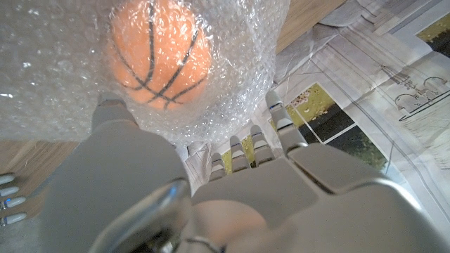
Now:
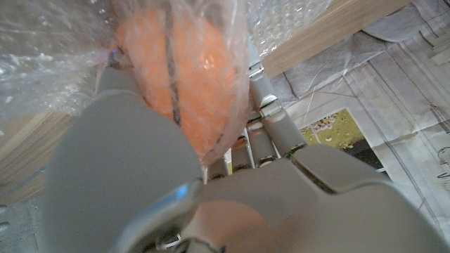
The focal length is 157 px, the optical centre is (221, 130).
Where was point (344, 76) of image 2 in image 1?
[311, 58]
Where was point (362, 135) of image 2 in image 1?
[333, 101]
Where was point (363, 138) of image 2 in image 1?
[334, 103]
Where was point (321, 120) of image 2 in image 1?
[298, 96]
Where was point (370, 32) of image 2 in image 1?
[325, 23]
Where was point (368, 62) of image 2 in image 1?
[327, 44]
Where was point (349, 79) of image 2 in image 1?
[315, 59]
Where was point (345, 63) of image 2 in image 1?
[310, 49]
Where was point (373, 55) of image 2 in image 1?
[329, 38]
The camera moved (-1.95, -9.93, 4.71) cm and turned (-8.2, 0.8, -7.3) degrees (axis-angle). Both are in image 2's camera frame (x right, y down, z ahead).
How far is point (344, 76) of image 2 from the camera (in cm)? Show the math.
In image 1: (311, 58)
Lens distortion: small, but non-square pixels can throw off triangulation
Estimated depth ≈ 38.8 cm
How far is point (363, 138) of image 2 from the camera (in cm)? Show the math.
In image 1: (334, 103)
Lens distortion: small
Without the rotation = (334, 103) rotated by (8.2, -0.8, 7.3) degrees = (338, 95)
Parallax in y = 95 - 138 = -43 px
Pixels from centre = 95 - 130 = -35 px
Depth = (focal length · move down - pixels from centre · move ahead) / parallax = (157 · (-9.93) - (-35) · 4.71) / (-43) = (-1559.01 - (-164.85)) / (-43) = -1394.16 / (-43) = 32.4 cm
